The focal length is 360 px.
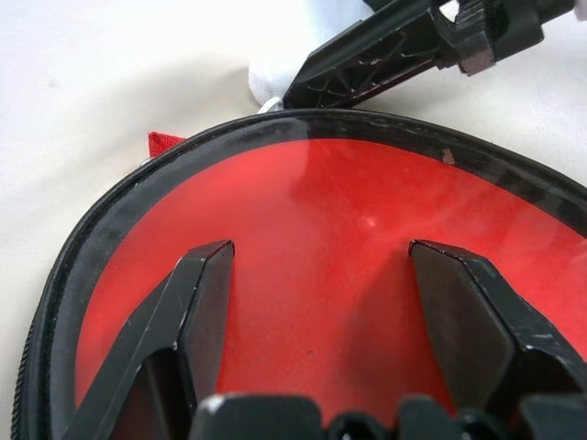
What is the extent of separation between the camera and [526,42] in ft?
0.394

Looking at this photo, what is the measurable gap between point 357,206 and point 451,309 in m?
0.054

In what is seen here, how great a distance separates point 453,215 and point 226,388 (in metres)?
0.091

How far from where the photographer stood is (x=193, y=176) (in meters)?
0.130

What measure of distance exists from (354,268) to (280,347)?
0.033 metres

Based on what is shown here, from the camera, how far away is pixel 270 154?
14.0 centimetres

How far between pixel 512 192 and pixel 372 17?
81mm

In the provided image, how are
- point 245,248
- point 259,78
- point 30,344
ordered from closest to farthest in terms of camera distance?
point 30,344 → point 245,248 → point 259,78

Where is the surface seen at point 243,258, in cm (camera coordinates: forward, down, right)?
(11.2, 1.1, -1.5)

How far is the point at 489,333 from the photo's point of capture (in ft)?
0.214

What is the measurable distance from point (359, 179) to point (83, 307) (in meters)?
0.097

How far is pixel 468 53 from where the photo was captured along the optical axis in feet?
0.396

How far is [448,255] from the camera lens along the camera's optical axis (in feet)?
0.276

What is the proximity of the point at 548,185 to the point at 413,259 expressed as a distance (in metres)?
0.058

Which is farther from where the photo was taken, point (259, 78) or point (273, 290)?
point (259, 78)

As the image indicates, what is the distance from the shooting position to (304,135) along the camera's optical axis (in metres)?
0.146

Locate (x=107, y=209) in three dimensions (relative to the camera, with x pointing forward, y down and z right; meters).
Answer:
(0.114, -0.004, -0.059)

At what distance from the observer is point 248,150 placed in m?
0.140

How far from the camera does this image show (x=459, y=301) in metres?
0.075

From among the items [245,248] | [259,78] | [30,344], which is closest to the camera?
[30,344]

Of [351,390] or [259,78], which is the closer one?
[351,390]

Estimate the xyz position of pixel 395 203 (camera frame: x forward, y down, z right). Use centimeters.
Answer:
(12.7, -0.6, 3.6)
